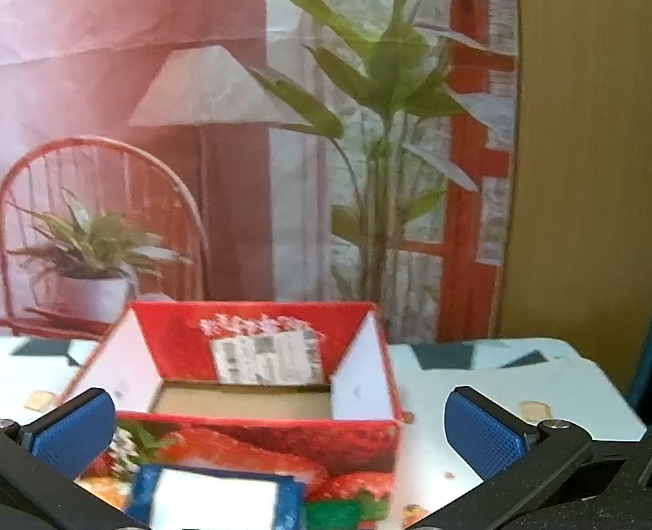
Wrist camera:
<question>What distance separates the open red box at (x=248, y=395) from the camera?</question>
<answer>64.4 centimeters</answer>
<question>Depth to pixel (x=179, y=466), please.</question>
<answer>36.4 centimeters</answer>
<question>From the camera's point of view, is pixel (x=91, y=219) or the blue packet at (x=214, y=497) farther away?</question>
<answer>Pixel (x=91, y=219)</answer>
<question>I want the one farther from the camera, pixel (x=553, y=477) or pixel (x=331, y=260).</question>
<answer>Pixel (x=331, y=260)</answer>
<question>Can you measure the open red box at (x=248, y=395) to the blue packet at (x=214, y=497)?</question>
<answer>30.4 centimeters</answer>
<question>Between pixel (x=553, y=477) and pixel (x=424, y=40), how far is it?</question>
<answer>75.4 centimeters</answer>
<question>What's the distance from my viewpoint to pixel (x=278, y=440)?</question>
<answer>39.2 centimeters</answer>
<question>What depth would a depth sensor at the camera report for pixel (x=424, y=40)?</question>
<answer>71.5 centimeters</answer>
